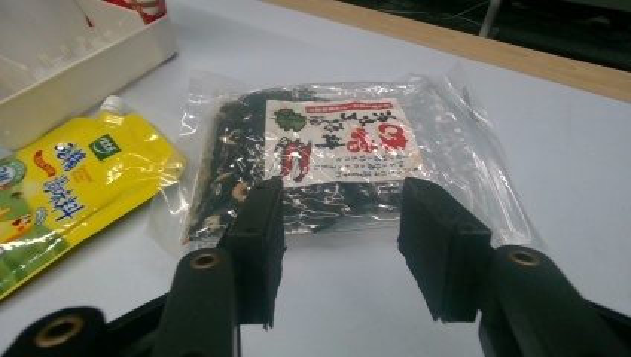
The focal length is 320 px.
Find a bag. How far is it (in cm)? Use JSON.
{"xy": [335, 149], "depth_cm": 25.3}
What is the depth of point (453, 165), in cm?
24.6
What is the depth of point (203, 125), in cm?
30.8
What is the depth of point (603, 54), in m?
1.44
